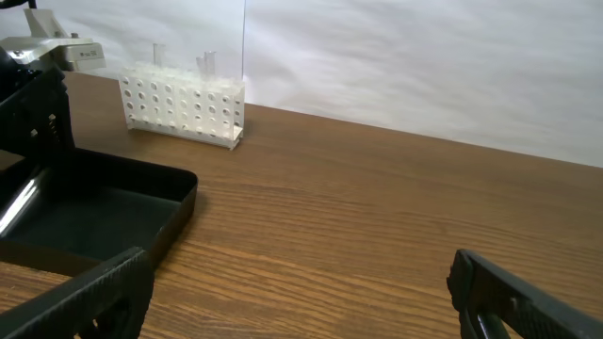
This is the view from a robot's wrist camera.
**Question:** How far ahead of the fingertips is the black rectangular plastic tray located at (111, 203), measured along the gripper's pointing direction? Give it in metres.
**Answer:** 0.214 metres

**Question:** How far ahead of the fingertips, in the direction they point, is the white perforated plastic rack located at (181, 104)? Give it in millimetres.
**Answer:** 381 millimetres

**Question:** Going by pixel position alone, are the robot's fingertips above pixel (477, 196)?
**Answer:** no

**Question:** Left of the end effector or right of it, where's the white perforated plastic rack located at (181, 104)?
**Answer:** left

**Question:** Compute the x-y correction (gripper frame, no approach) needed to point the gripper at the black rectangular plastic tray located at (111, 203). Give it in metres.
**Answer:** 0.219 metres to the left / 0.124 metres down

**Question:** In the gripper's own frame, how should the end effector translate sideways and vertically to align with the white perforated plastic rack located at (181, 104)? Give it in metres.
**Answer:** 0.186 metres to the left / 0.055 metres down

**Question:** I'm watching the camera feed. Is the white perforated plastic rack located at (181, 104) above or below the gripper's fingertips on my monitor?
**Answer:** above

